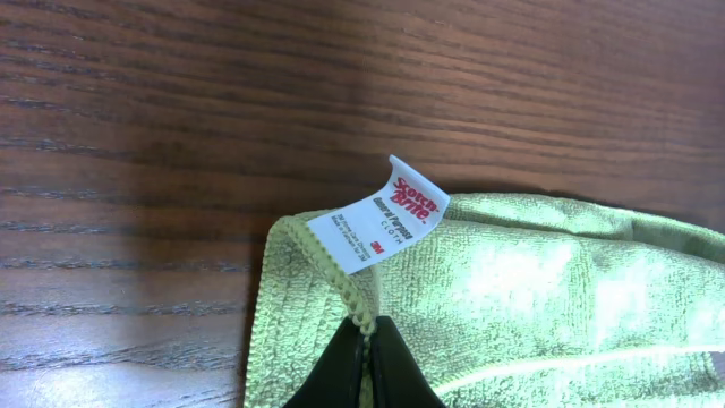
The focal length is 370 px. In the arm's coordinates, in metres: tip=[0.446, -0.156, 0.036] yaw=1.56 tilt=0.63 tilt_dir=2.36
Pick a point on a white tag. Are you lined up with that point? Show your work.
White tag: pixel (368, 230)
Going straight down, the gripper lands at: (313, 298)
Error right in the image ≈ 0.017 m
Error up in the image ≈ 0.023 m
Image right, in the arm's axes = (cos(yaw), sin(yaw)) = (cos(1.56), sin(1.56)) = (0.011, 1.000)
Image up, in the arm's axes = (-sin(yaw), cos(yaw)) = (-1.000, 0.011)
Move = error right × image right + error up × image up = 0.017 × (0.011, 1.000) + 0.023 × (-1.000, 0.011) = (-0.023, 0.017) m
New position = tip + move = (0.446, -0.156) + (-0.023, 0.017) = (0.423, -0.139) m
Length of the move = √((-0.023)² + 0.017²) = 0.029 m
Lined up (within 0.02 m)? 0.029 ≥ 0.02, so no
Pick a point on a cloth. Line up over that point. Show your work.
Cloth: pixel (552, 300)
Going straight down, the gripper lands at: (313, 298)
Error right in the image ≈ 0.119 m
Error up in the image ≈ -0.014 m
Image right, in the arm's axes = (cos(yaw), sin(yaw)) = (cos(1.56), sin(1.56)) = (0.011, 1.000)
Image up, in the arm's axes = (-sin(yaw), cos(yaw)) = (-1.000, 0.011)
Move = error right × image right + error up × image up = 0.119 × (0.011, 1.000) + (-0.014) × (-1.000, 0.011) = (0.015, 0.119) m
New position = tip + move = (0.446, -0.156) + (0.015, 0.119) = (0.461, -0.037) m
Length of the move = √(0.015² + 0.119²) = 0.120 m
Lined up before the move (within 0.02 m)? 0.120 ≥ 0.02, so no
